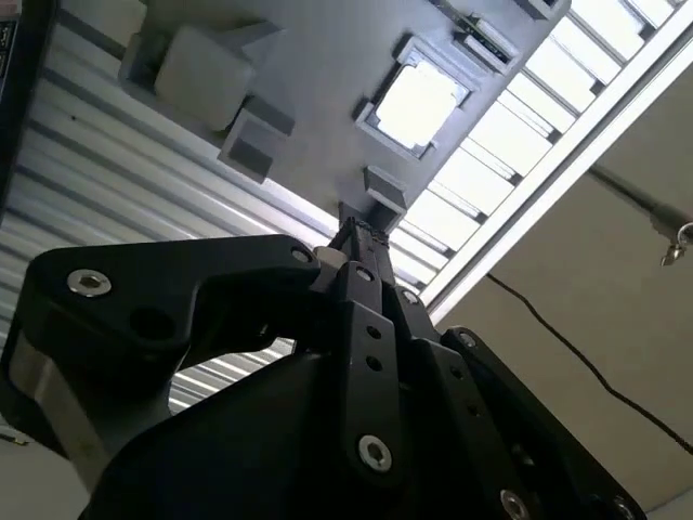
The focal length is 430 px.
Query: Check whether the distance from the camera to pixel [476, 309] is below 200 centimetres. (yes/no)
Result: Yes.
Query: Distance to pixel [266, 184] exceeds distance to pixel [520, 42] by how much?
Result: 5.6 centimetres.
Query: camera to pixel [513, 109] distance pls
Result: 30.3 centimetres.
Query: Which is nearer to the camera, would you say: pixel [252, 211] or pixel [513, 300]?
Result: Pixel [252, 211].
